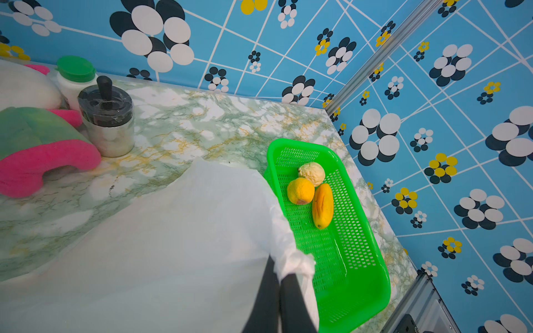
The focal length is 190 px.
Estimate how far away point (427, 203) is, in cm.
65.3
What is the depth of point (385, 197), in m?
0.760
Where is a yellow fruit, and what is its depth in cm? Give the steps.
Position in the image: (322, 200)
Opposite edges: (312, 206), (333, 206)
Apparent size = 333 - 312 = 21 px
Physical size ≈ 5.6 cm
Depth = focal length * physical size / apparent size = 190 * 5.6 / 21 = 50.7 cm
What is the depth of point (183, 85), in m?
0.543
